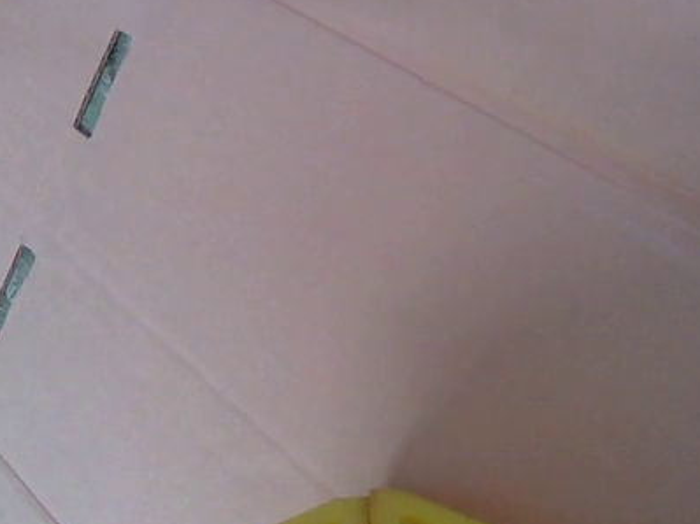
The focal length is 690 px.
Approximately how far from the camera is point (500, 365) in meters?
0.091

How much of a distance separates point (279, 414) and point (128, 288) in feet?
0.124

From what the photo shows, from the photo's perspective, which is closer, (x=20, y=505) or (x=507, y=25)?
(x=507, y=25)

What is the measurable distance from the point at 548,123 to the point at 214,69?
5.7 cm

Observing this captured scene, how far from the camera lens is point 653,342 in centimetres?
8.2

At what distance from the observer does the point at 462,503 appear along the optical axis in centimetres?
9.2

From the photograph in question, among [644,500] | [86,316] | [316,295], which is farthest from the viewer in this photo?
[86,316]

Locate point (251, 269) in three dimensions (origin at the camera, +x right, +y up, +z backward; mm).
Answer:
(-16, -1, -110)

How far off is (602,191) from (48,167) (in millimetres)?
103

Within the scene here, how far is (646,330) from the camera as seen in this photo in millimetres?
83

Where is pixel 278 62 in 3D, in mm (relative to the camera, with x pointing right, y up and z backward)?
(-11, 32, -109)

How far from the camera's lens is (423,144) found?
9.7cm

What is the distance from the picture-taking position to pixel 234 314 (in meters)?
0.112

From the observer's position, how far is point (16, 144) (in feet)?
0.453

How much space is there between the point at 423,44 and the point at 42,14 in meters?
0.083

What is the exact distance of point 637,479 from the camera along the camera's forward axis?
0.082m

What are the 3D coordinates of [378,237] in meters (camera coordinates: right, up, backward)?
(0.004, 0.004, -0.100)

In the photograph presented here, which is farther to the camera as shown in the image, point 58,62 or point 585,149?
point 58,62

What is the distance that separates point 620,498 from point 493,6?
0.217 feet

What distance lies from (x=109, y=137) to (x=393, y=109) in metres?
0.057

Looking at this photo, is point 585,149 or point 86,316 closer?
point 585,149

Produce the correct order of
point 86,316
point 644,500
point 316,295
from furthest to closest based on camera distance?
point 86,316 > point 316,295 > point 644,500

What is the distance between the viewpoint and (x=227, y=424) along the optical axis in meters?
0.111
